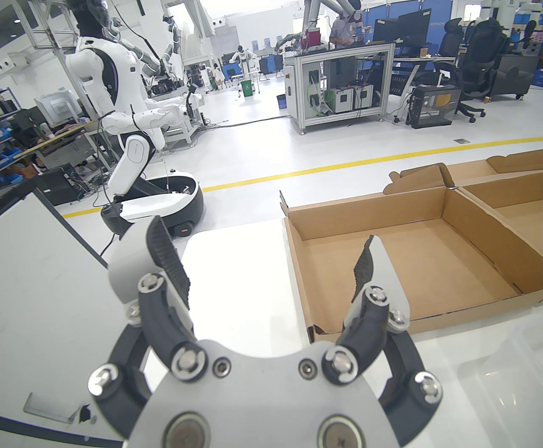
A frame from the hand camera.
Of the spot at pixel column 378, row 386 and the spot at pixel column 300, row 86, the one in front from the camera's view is the spot at pixel column 378, row 386.
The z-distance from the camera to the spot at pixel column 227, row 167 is 8 feet.
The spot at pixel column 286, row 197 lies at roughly 6 feet from the camera.
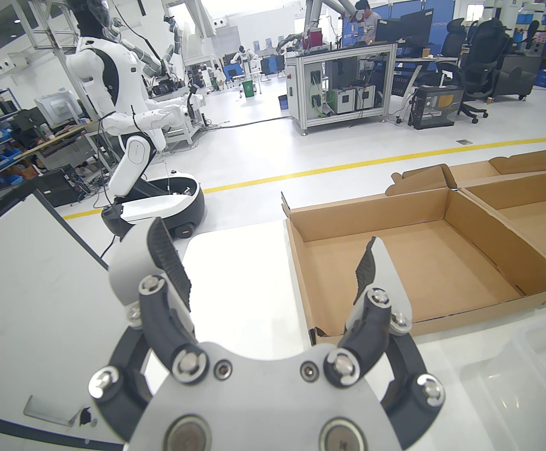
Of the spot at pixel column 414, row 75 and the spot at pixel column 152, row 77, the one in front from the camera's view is the spot at pixel column 414, row 75.
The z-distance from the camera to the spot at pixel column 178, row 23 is 10 feet.
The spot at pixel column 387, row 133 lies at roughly 8 feet from the camera.
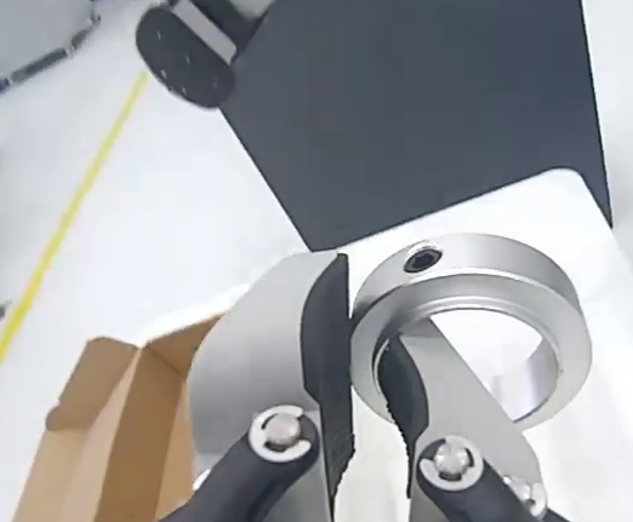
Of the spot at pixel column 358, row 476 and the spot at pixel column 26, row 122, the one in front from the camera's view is the spot at pixel column 358, row 476.
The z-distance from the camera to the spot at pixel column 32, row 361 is 8 feet.
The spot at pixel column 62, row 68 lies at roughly 19 feet from the camera.
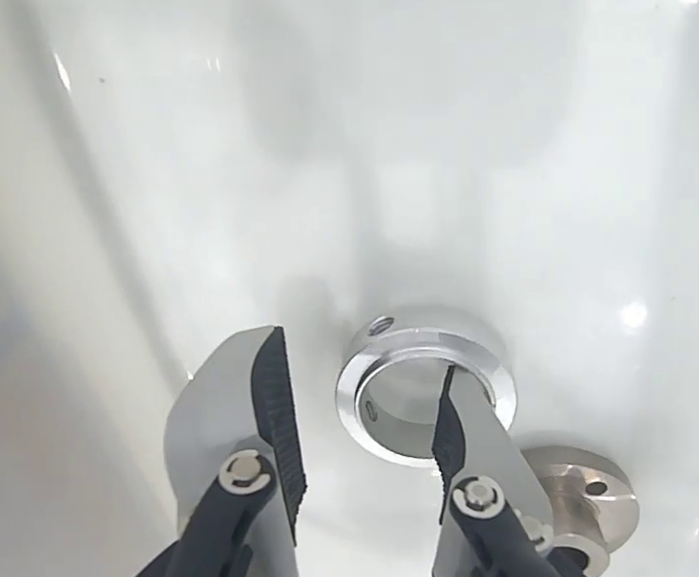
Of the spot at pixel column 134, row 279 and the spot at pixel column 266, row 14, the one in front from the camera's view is the spot at pixel column 266, row 14.
